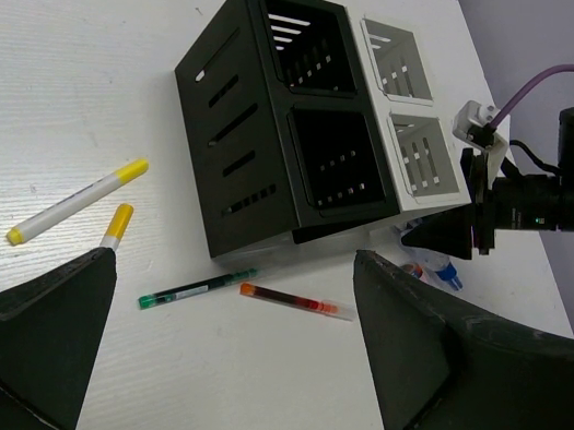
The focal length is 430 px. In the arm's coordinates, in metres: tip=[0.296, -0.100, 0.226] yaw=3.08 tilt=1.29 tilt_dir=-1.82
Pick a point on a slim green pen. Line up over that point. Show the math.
Slim green pen: pixel (191, 289)
Where the gripper would land: (85, 316)
Gap right in the picture ≈ 0.082 m
Gap up in the picture ≈ 0.026 m
Picture right, in the arm's axes = (cos(yaw), sin(yaw)) = (cos(3.08), sin(3.08)) = (-0.998, 0.062)
Picture up, in the arm's axes = (-sin(yaw), cos(yaw)) = (-0.062, -0.998)
Move = gap right × picture right + gap up × picture up = 0.082 × (-0.998, 0.062) + 0.026 × (-0.062, -0.998) = (-0.083, -0.021) m
Target = tip + move = (0.296, -0.100) + (-0.083, -0.021) = (0.213, -0.121) m
Distance to move = √((-0.083)² + (-0.021)²) = 0.086 m
Lined up already (within 0.02 m)? 0.086 ≥ 0.02, so no
